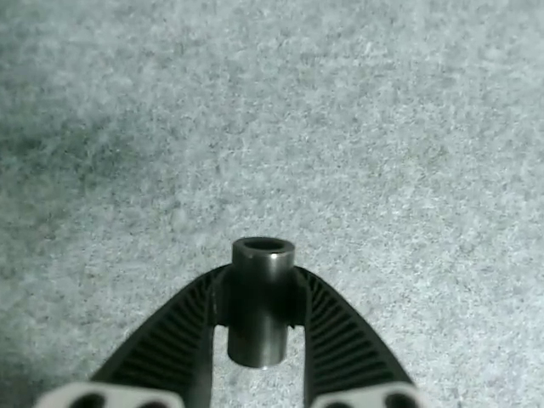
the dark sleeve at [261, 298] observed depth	117 millimetres
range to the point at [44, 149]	193 millimetres
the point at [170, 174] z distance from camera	206 millimetres
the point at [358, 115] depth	226 millimetres
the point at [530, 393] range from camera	258 millimetres
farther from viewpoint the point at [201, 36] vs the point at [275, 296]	the point at [201, 36]
